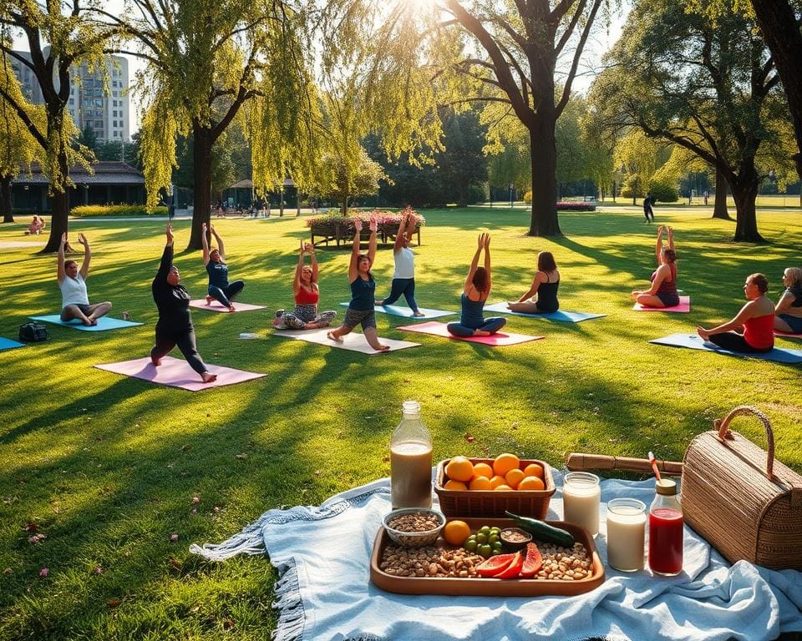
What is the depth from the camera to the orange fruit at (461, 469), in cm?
423.8
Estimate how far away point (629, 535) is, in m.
3.748
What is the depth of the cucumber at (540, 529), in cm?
381.6
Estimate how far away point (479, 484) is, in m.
4.172
